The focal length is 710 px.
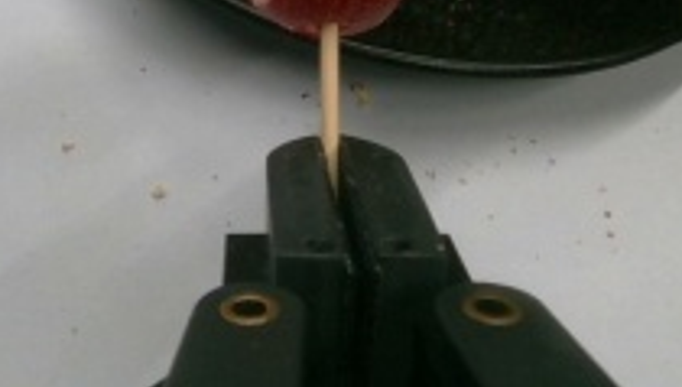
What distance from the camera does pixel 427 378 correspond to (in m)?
0.075

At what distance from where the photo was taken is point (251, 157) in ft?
0.530

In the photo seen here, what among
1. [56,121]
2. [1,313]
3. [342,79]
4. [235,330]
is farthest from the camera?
[342,79]

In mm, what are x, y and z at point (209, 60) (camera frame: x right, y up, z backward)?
(-33, 34, -174)

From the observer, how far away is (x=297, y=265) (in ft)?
0.252

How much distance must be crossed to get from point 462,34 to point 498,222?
44 millimetres

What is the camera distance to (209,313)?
0.069 meters

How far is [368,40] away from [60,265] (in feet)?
0.267

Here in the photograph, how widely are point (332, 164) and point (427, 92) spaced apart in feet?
0.295

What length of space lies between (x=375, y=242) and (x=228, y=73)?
10.6 centimetres

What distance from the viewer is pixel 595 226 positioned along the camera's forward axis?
0.560ft

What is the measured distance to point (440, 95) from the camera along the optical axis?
18.2cm

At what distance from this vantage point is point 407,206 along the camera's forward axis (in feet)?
0.279

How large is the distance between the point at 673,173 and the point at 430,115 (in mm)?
62

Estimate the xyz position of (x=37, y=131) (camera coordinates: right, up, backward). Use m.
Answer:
(-0.069, 0.014, -0.154)

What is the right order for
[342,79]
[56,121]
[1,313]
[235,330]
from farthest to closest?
[342,79], [56,121], [1,313], [235,330]

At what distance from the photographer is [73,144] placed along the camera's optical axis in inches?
6.05

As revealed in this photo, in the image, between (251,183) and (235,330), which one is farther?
(251,183)

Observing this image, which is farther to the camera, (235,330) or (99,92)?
(99,92)

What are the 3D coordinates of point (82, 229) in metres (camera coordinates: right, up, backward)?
(-0.055, -0.008, -0.144)

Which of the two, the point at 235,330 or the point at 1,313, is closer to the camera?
the point at 235,330

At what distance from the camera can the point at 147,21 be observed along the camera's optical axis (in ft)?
0.578

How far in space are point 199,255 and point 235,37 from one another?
0.204 feet
